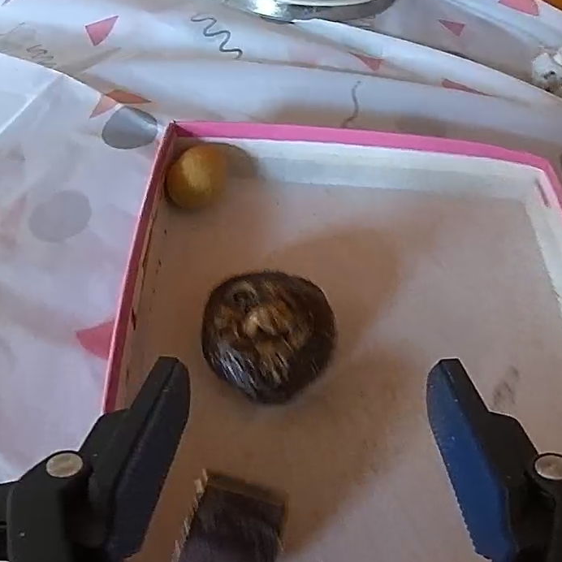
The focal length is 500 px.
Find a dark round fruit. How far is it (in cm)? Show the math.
Location: (270, 339)
Endpoints: (201, 317), (332, 355)
Apparent span = √((332 - 201)² + (355 - 317)²) = 136 px
True span ≈ 4.6 cm
Depth = focal length × true span / apparent span = 500 × 4.6 / 136 = 16.9 cm
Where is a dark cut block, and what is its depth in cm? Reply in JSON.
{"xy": [234, 539], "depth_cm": 11.1}
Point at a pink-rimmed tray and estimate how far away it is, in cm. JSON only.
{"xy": [500, 265], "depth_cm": 22.2}
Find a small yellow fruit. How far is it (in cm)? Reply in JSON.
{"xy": [197, 175], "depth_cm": 20.3}
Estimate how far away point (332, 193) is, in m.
0.234
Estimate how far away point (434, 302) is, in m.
0.205
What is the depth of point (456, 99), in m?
0.272
